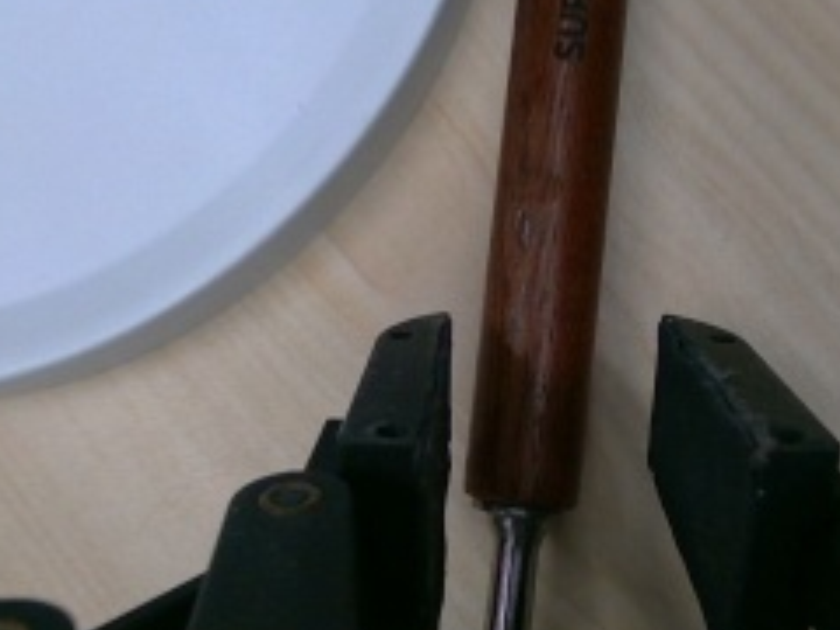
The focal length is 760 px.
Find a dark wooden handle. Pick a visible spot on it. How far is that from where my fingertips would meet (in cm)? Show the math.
Where the fingertips would meet: at (538, 362), depth ≈ 11.2 cm
Dark wooden handle: at (551, 215), depth ≈ 10.1 cm
Forward = object depth − fingertip depth = 10.1 − 11.2 = -1.1 cm
Right of the fingertips ≈ 0.1 cm
Down from the fingertips ≈ -2.0 cm
Total distance = √(forward² + right² + down²) = √((-1.1)² + 0.1² + (-2.0)²) = 2.3 cm
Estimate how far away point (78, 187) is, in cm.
13.1
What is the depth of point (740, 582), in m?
0.073
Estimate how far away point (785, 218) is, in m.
0.131
